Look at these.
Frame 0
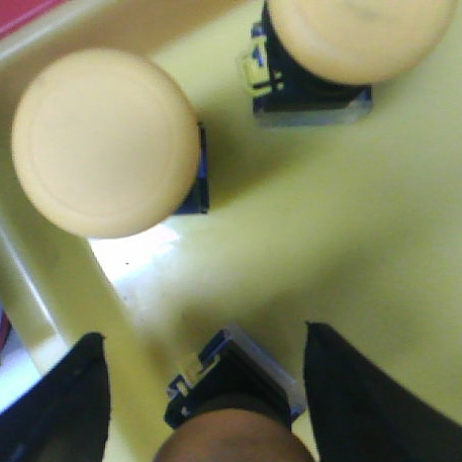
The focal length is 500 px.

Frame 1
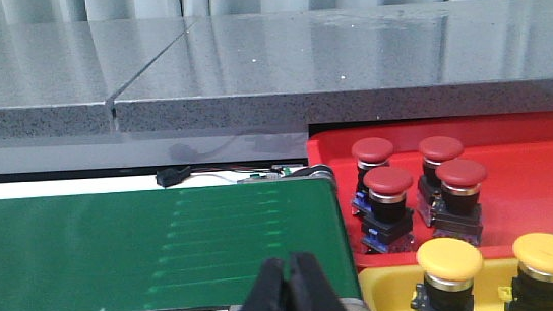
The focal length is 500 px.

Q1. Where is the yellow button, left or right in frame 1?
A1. right

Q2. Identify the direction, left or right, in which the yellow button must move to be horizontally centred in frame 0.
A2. right

